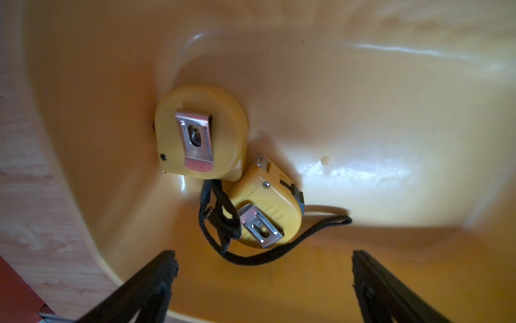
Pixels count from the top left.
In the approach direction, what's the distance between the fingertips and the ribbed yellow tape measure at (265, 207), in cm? Approx. 2.9 cm.
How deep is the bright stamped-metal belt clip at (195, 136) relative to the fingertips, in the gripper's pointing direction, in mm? About 36 mm along the axis.
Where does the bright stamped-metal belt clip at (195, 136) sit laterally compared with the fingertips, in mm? Approximately 37 mm to the left.
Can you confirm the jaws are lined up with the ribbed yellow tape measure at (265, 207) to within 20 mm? Yes
